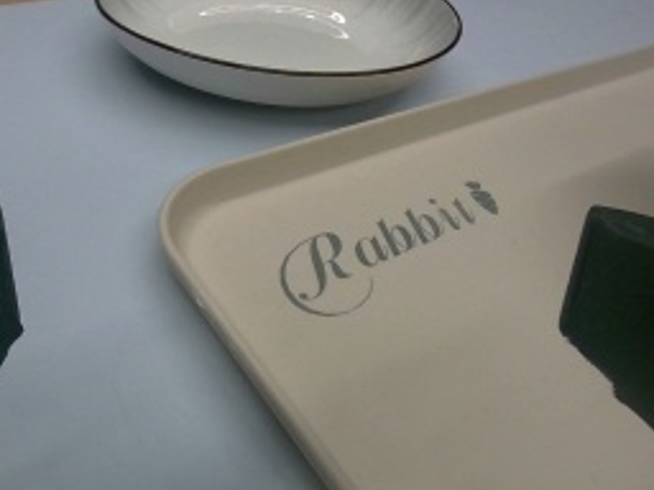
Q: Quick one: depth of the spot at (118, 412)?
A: 5.1 in
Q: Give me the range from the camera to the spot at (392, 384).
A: 6.0 in
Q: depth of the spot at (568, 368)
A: 6.6 in
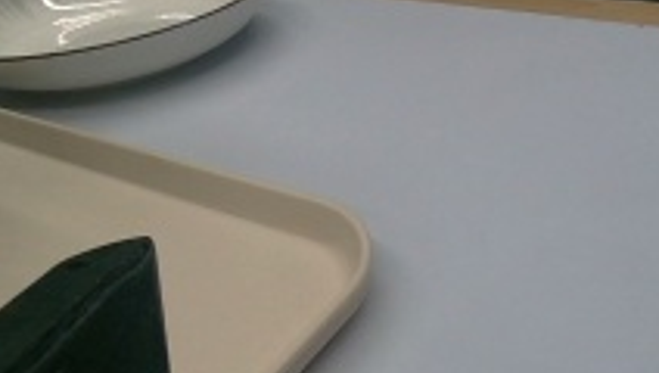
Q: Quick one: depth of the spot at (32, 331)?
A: 2.7 in
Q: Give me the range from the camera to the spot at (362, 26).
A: 15.3 in
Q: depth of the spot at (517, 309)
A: 7.2 in
